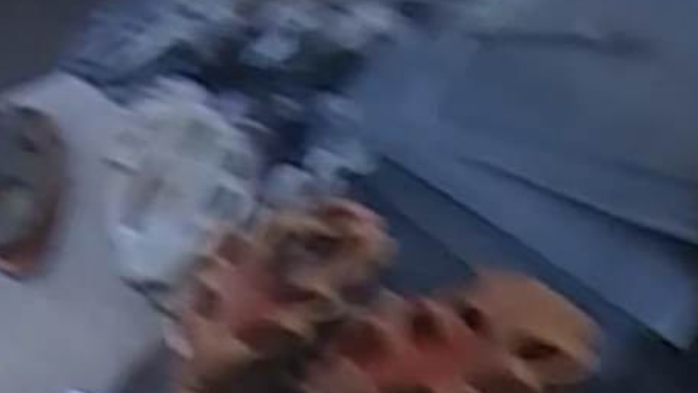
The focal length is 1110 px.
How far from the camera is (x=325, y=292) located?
86.6cm

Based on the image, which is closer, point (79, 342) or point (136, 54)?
point (79, 342)

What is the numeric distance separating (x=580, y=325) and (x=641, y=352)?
26.37 inches

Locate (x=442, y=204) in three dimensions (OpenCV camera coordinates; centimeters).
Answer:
(13.6, 1.1, 165.1)

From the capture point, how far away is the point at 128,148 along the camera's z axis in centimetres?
108.2

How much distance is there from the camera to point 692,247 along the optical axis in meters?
1.380

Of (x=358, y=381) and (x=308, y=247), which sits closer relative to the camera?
(x=358, y=381)

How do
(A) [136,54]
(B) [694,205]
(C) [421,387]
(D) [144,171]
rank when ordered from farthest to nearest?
1. (A) [136,54]
2. (B) [694,205]
3. (D) [144,171]
4. (C) [421,387]

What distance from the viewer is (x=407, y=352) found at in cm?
83.6

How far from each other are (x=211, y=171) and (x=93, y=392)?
269 millimetres

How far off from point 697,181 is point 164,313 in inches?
27.99

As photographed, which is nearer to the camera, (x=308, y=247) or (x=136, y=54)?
(x=308, y=247)

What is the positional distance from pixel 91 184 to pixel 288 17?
1281 mm

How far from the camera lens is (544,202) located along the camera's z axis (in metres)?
1.524

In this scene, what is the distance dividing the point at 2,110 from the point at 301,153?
0.973 metres

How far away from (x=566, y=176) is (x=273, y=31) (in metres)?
1.012

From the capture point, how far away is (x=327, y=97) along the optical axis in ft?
6.482

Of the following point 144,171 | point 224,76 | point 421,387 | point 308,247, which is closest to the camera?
point 421,387

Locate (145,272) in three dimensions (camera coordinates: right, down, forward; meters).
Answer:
(-0.178, 0.066, 0.961)

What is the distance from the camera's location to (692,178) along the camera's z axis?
1365 millimetres

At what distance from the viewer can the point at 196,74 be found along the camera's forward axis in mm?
2279

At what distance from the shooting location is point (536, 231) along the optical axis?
5.066 feet

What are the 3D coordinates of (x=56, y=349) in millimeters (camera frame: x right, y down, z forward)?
(-252, 132, 941)
